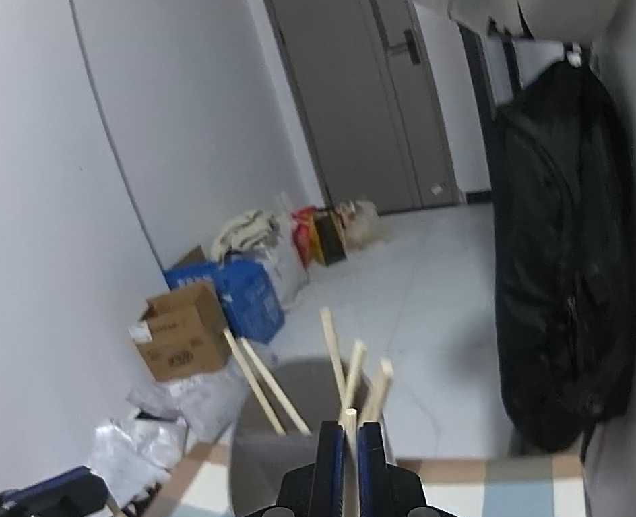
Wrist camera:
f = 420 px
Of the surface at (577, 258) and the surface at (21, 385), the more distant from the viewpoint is the surface at (21, 385).
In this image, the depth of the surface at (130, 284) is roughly 1.27 m.
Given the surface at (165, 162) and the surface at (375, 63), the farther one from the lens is the surface at (375, 63).
